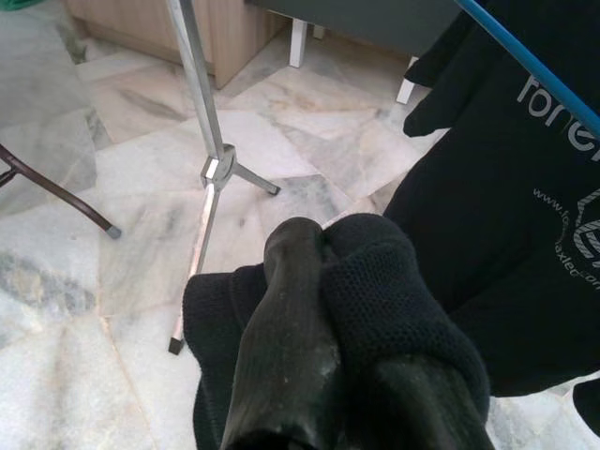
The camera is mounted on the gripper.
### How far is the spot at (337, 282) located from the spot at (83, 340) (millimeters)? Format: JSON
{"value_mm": 796}

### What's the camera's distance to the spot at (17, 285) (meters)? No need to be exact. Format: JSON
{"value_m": 0.75}

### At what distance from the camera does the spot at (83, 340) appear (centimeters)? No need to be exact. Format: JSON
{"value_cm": 71}

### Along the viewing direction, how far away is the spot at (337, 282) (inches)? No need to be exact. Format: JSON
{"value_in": 3}

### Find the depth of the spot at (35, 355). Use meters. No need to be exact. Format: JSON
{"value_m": 0.68}

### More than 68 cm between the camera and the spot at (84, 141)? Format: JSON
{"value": true}

